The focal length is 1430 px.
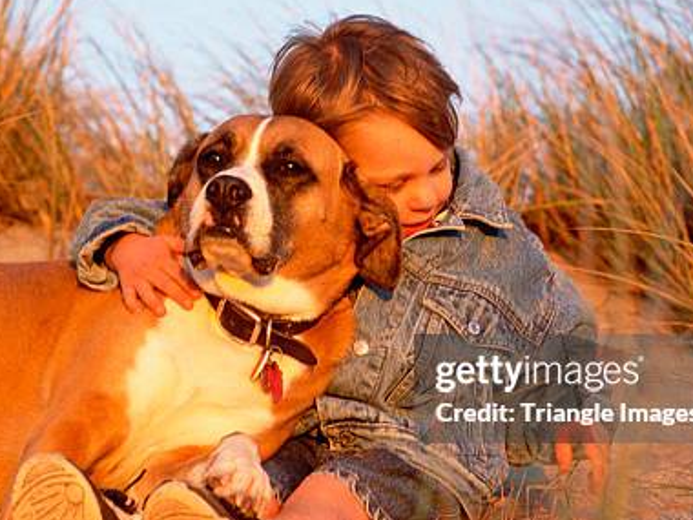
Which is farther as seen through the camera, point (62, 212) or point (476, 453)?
point (62, 212)

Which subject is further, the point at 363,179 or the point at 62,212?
the point at 62,212

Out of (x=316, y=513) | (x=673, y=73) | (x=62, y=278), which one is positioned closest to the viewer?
(x=316, y=513)

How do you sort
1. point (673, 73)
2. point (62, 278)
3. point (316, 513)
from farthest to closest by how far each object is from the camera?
point (673, 73), point (62, 278), point (316, 513)

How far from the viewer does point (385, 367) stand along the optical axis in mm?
4151

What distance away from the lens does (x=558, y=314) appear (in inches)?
177

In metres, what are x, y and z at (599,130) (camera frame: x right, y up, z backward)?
(1.16, 0.60, -6.62)

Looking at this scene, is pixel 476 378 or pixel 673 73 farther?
pixel 673 73

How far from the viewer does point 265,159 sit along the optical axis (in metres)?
3.83

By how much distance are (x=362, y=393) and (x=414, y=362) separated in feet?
0.70

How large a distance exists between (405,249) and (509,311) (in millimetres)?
378

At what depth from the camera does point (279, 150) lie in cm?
384

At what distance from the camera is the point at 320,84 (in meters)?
4.20

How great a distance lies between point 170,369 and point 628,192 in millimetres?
2958

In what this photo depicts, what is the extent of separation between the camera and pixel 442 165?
14.2 feet

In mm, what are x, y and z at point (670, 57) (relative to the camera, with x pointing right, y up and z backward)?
(1486, 930, -6612)

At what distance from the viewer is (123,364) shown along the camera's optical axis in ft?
12.4

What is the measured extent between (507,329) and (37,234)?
3476 mm

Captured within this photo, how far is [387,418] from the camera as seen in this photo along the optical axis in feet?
13.6

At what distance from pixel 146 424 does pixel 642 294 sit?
3110 millimetres

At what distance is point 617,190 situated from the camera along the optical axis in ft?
20.2

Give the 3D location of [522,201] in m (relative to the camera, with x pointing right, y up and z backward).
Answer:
(0.85, 0.28, -6.98)

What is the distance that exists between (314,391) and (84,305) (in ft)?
2.37
